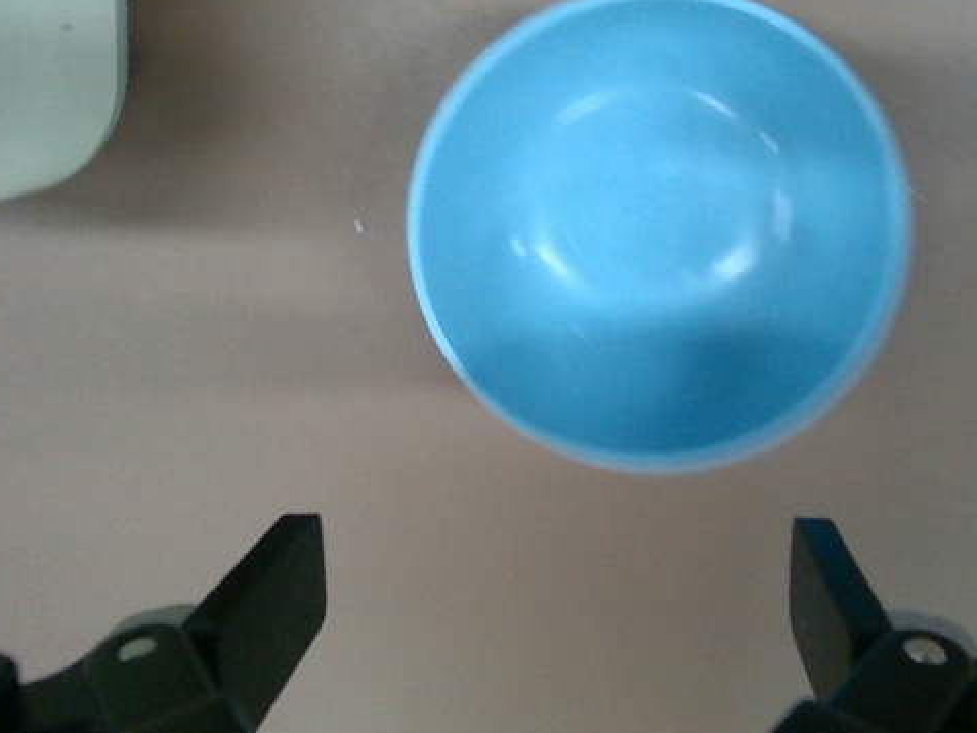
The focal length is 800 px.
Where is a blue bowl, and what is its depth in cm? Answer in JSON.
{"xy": [662, 193], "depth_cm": 25.9}
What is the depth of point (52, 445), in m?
0.290
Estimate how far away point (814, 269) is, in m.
0.248
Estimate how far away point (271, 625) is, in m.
0.128
